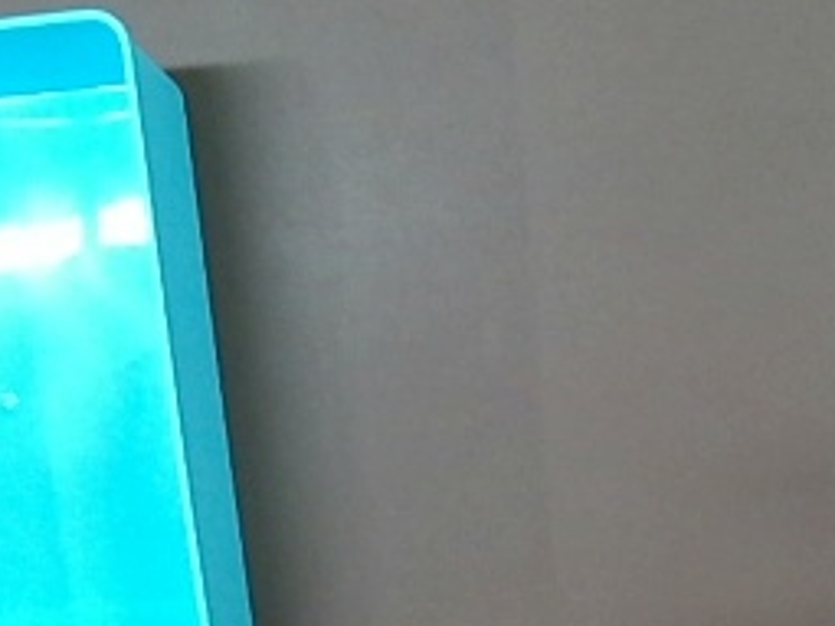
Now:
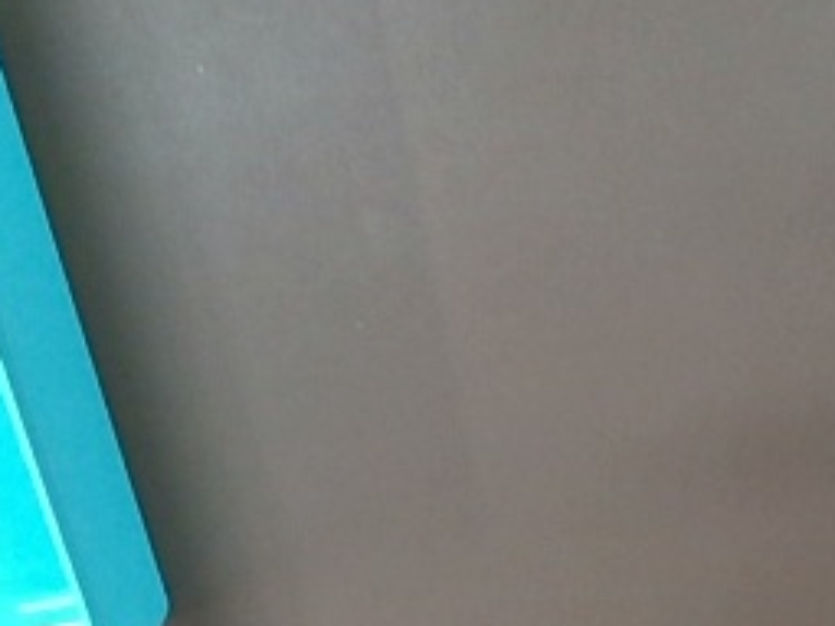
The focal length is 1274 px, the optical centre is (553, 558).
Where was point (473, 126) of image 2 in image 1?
[591, 264]
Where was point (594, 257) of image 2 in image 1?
[682, 386]
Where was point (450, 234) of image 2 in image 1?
[559, 353]
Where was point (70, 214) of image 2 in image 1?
[229, 300]
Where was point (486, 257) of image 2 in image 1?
[588, 376]
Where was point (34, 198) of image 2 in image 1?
[203, 281]
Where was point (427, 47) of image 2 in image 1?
[561, 195]
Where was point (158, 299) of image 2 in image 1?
[294, 382]
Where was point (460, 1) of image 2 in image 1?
[593, 161]
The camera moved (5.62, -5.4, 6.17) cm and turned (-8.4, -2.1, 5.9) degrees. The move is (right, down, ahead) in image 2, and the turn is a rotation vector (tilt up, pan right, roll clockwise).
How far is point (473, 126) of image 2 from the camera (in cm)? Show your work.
Same point in image 1: (591, 264)
Lens distortion: small
Without the rotation = (591, 264) rotated by (8.4, 2.1, -5.9) degrees = (599, 54)
Disparity in x = 599 − 473 = 126 px
Pixels from centre = 599 − 553 = 46 px
Depth = (focal length × move right − pixels from centre × move ahead) ÷ disparity = (1274 × 5.62 − 46 × 6.17) ÷ 126 = (7159.88 − 283.82) ÷ 126 = 6876.06 ÷ 126 = 54.6 cm
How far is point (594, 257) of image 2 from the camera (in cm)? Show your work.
Same point in image 1: (682, 386)
Lens distortion: small
Without the rotation = (682, 386) rotated by (8.4, 2.1, -5.9) degrees = (705, 174)
Disparity in x = 705 − 594 = 111 px
Pixels from centre = 705 − 553 = 152 px
Depth = (focal length × move right − pixels from centre × move ahead) ÷ disparity = (1274 × 5.62 − 152 × 6.17) ÷ 111 = (7159.88 − 937.84) ÷ 111 = 6222.04 ÷ 111 = 56.1 cm
